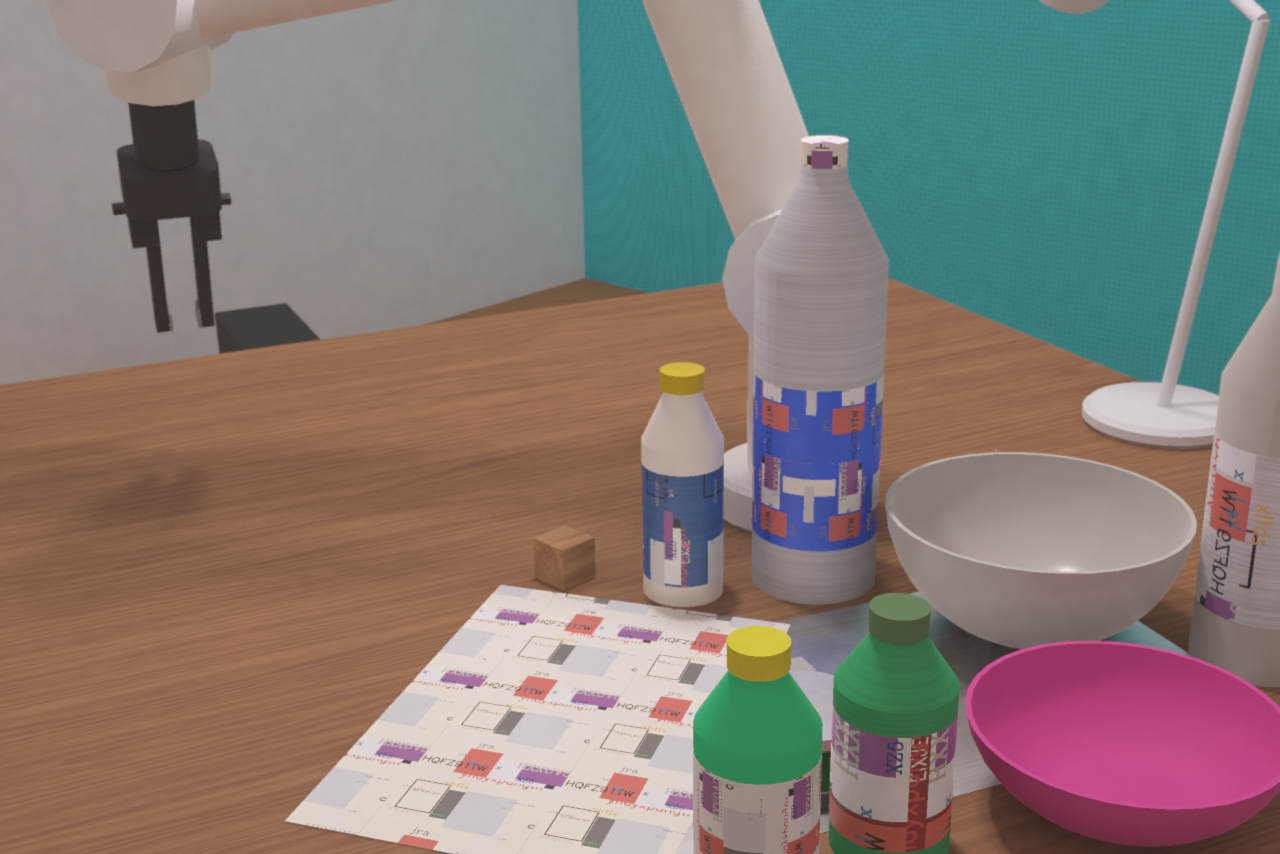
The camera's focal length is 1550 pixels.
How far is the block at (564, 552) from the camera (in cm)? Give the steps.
True span ≈ 4.6 cm
Edge pixels: (563, 526), (566, 588)
Span in the image = √((566 − 563)² + (588 − 526)²) = 62 px
Depth = focal length × true span / span in the image = 1550 × 4.6 / 62 = 115.0 cm
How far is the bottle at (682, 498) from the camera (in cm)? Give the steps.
True span ≈ 16.9 cm
Edge pixels: (682, 362), (682, 606)
Span in the image = 606 − 362 = 244 px
Depth = focal length × true span / span in the image = 1550 × 16.9 / 244 = 107.4 cm
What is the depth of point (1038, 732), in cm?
88.3
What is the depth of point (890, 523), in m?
1.004
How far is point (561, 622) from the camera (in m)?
1.044
